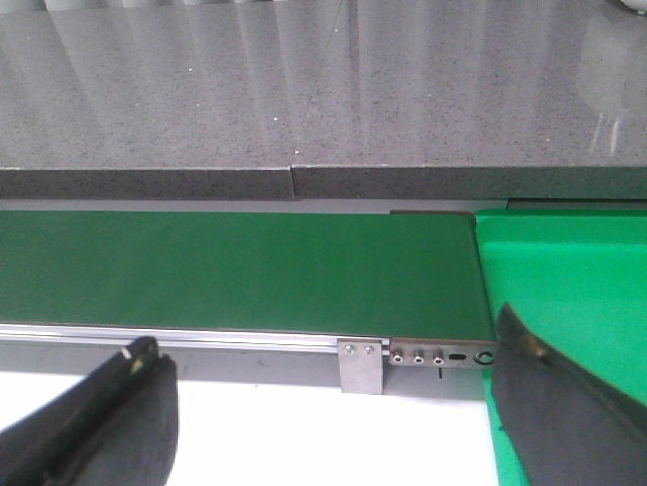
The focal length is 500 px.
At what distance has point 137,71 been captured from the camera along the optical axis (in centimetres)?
76.2

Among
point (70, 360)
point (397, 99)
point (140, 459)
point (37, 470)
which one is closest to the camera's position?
point (37, 470)

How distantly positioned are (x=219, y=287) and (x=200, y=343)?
51 millimetres

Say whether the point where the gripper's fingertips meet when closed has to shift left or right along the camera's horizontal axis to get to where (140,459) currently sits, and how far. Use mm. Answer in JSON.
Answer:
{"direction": "left", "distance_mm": 38}

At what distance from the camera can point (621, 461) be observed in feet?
0.221

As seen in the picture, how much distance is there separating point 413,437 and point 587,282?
0.241m

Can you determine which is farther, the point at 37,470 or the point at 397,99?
the point at 397,99

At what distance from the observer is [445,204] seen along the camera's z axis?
1.717 feet

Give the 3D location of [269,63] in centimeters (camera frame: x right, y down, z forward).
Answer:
(-7.6, -25.1, 74.9)

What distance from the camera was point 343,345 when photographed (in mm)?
376

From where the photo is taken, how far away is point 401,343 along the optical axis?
36.4cm

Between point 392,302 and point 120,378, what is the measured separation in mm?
319

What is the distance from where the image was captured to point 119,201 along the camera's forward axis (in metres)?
0.565

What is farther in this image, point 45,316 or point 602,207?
point 602,207

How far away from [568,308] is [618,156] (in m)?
0.156

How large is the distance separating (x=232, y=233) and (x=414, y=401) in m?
0.222

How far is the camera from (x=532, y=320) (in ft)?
1.505

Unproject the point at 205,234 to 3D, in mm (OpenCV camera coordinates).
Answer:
(-110, 3, 476)

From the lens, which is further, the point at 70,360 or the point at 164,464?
the point at 70,360

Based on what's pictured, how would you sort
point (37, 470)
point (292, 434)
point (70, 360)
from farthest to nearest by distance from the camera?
point (70, 360) > point (292, 434) > point (37, 470)

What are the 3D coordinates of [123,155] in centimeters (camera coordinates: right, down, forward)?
(-22.0, -8.5, 56.2)

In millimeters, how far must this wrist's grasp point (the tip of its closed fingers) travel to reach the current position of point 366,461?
291

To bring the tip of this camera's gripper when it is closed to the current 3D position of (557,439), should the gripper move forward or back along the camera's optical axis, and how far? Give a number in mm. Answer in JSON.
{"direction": "back", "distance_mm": 31}

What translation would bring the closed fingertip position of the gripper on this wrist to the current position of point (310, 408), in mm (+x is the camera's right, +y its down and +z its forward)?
(-11, 112, 291)

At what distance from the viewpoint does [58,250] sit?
47.5 centimetres

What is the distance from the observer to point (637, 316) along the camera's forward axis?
45.2 cm
